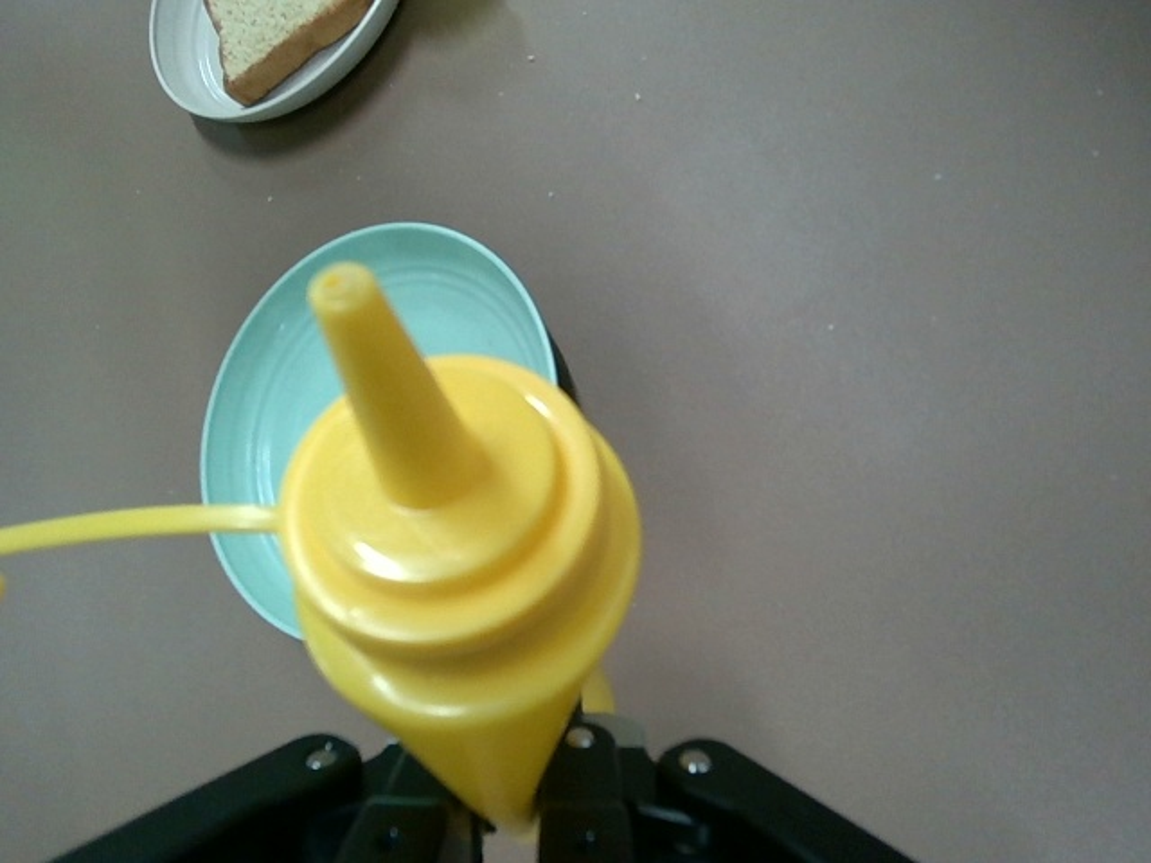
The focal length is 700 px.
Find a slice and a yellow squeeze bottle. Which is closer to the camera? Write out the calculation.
Slice: pixel (270, 36), depth ≈ 40.3 cm
Yellow squeeze bottle: pixel (461, 520), depth ≈ 7.7 cm
Comparison: 7.7 < 40.3
Closer: yellow squeeze bottle
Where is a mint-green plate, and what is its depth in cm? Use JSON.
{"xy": [457, 297], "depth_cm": 33.4}
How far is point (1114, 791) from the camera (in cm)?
21.5
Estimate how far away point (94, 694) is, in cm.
38.6
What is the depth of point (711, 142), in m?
0.31
